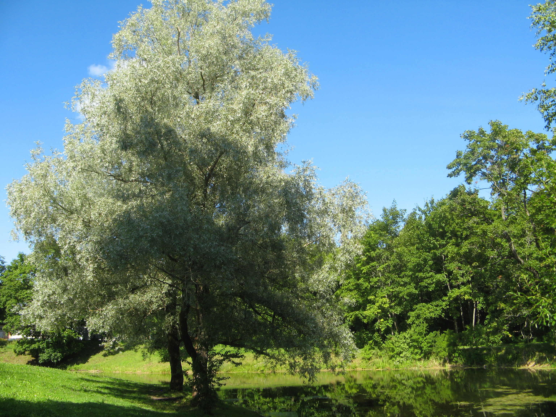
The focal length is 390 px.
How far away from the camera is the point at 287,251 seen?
1579 centimetres

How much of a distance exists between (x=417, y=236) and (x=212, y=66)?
31540 millimetres

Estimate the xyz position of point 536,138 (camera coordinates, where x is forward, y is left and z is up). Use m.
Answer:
(29.91, -19.90, 5.44)

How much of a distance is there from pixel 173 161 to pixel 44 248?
7965 millimetres

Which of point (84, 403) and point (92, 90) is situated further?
point (92, 90)

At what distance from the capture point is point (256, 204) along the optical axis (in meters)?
14.2

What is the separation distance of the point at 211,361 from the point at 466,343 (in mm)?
27372

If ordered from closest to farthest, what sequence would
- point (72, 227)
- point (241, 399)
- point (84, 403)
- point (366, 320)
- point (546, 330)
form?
point (84, 403) < point (72, 227) < point (241, 399) < point (546, 330) < point (366, 320)

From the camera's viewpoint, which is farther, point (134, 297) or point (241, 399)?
point (241, 399)

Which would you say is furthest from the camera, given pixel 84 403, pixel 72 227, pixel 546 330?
pixel 546 330

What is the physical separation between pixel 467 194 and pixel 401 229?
14213 millimetres

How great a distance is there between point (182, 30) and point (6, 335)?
63917 millimetres

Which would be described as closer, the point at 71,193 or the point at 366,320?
the point at 71,193

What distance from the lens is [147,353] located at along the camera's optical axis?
86.0 ft

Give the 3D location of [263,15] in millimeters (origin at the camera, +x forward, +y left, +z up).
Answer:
(19766, 761, 9832)

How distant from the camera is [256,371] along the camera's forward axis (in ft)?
135

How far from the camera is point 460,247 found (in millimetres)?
37531

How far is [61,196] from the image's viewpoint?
16.7 m

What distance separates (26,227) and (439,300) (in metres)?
35.0

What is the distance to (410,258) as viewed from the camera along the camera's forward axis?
3925cm

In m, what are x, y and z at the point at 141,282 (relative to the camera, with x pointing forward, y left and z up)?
(15.69, 5.50, -3.00)

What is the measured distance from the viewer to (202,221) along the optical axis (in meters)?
13.5

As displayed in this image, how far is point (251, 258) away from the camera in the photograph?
1445 centimetres
